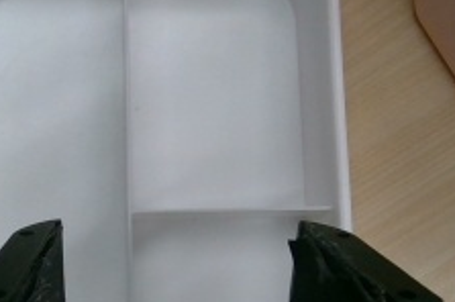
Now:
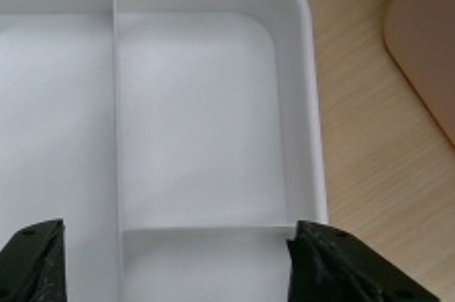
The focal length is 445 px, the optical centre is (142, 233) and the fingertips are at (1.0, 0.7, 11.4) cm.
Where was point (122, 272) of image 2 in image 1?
[131, 256]
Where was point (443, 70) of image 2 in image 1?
out of view
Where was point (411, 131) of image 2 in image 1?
[440, 108]
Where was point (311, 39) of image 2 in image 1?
[337, 13]
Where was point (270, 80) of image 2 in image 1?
[291, 54]
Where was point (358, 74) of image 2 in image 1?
[385, 47]
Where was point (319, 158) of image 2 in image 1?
[343, 137]
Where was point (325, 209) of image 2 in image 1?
[348, 191]
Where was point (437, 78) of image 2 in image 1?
out of view
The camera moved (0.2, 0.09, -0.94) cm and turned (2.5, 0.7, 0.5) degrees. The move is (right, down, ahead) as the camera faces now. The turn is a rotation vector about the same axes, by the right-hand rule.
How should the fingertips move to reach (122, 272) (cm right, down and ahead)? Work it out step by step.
Same point in image 1: (131, 256)
Lens distortion: small
Corrected for the turn = (131, 256) rotated by (-2.5, -0.7, -0.5) degrees = (126, 276)
Shift in x = 126 - 122 = 4 px, too small to triangulate
Estimated depth ≈ 18.9 cm
Right of the camera = (x - centre x) * depth / focal length = (122 - 142) * 18.9 / 445 = -0.8 cm
Down from the camera = (y - centre y) * depth / focal length = (272 - 233) * 18.9 / 445 = 1.7 cm
Offset = (right, down, depth) - fingertips = (-0.8, 1.7, 18.9) - (1.0, 0.7, 11.4) = (-1.8, 1.0, 7.5) cm
Would closing now pinch that exact spot? no
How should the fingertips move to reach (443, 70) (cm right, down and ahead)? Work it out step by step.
Same point in image 1: out of view, so can't triangulate
Estimated depth ≈ 18.0 cm
Right of the camera ≈ 12.3 cm
Down from the camera ≈ -6.7 cm
Offset = (right, down, depth) - fingertips = (12.3, -6.7, 18.0) - (1.0, 0.7, 11.4) = (11.3, -7.4, 6.6) cm
Would closing now pinch that exact spot? no
